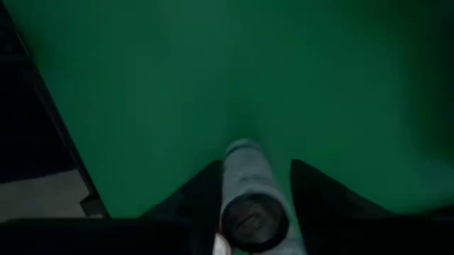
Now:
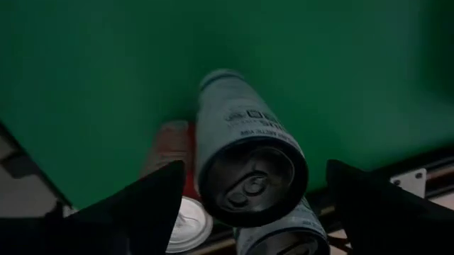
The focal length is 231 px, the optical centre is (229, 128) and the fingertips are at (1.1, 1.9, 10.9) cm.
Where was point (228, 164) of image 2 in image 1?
[240, 205]
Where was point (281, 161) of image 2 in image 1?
[272, 209]
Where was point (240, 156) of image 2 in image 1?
[248, 201]
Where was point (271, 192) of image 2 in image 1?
[266, 229]
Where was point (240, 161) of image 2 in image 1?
[248, 204]
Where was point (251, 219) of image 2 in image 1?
[256, 244]
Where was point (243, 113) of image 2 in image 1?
[250, 177]
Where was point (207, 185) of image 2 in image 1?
[226, 220]
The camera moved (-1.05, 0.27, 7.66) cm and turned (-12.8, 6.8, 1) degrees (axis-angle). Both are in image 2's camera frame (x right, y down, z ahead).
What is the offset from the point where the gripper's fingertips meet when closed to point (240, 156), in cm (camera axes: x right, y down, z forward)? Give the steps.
Same point in image 1: (248, 201)
Lens distortion: small
Without the rotation = (248, 201) rotated by (12.8, -6.8, -1) degrees = (221, 147)
Disparity in x = 221 - 240 = -19 px
Pixels from centre = 221 - 229 = -8 px
Depth = (focal length × move right - pixels from centre × move ahead) / disparity = (231 × (-1.05) - (-8) × 7.66) / (-19) = (-242.55 - (-61.28)) / (-19) = -181.27 / (-19) = 9.5 cm
Right of the camera = (x - centre x) × depth / focal length = (240 - 229) × 9.5 / 231 = 0.5 cm
Down from the camera = (y - centre y) × depth / focal length = (156 - 128) × 9.5 / 231 = 1.2 cm
Offset = (right, down, depth) - fingertips = (0.5, 1.2, 9.5) - (1.1, 1.9, 10.9) = (-0.6, -0.7, -1.4) cm
Would the fingertips close on that exact spot? maybe
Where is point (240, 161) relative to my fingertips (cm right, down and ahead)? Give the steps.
Same point in image 1: (248, 204)
Lens distortion: small
Without the rotation = (248, 204) rotated by (12.8, -6.8, -1) degrees = (221, 150)
Disparity in x = 221 - 240 = -19 px
Pixels from centre = 221 - 229 = -8 px
Depth = (focal length × move right - pixels from centre × move ahead) / disparity = (231 × (-1.05) - (-8) × 7.66) / (-19) = (-242.55 - (-61.28)) / (-19) = -181.27 / (-19) = 9.5 cm
Right of the camera = (x - centre x) × depth / focal length = (240 - 229) × 9.5 / 231 = 0.5 cm
Down from the camera = (y - centre y) × depth / focal length = (161 - 128) × 9.5 / 231 = 1.4 cm
Offset = (right, down, depth) - fingertips = (0.5, 1.4, 9.5) - (1.1, 1.9, 10.9) = (-0.6, -0.5, -1.4) cm
Would the fingertips close on that exact spot? yes
